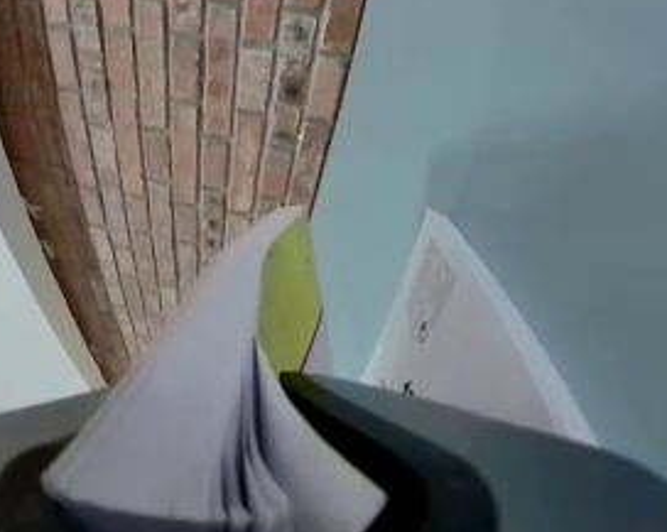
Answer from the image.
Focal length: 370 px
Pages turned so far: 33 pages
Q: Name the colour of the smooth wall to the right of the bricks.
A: The smooth wall is light blue.
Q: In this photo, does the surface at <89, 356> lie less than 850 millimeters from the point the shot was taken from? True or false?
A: False
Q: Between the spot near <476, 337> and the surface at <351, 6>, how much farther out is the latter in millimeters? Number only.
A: 299
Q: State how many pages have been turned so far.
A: 33 pages.
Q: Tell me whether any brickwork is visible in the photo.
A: Yes, brickwork is visible.
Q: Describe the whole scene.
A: White sheets that look like paper rise to curved points in the foreground, with a yellow-green piece among them and dark gripper parts along the bottom. Behind them are a section of brickwork with a brown strip beside it and a plain pale blue surface.
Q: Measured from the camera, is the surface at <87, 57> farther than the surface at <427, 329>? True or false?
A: True
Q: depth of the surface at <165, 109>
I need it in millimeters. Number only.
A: 554
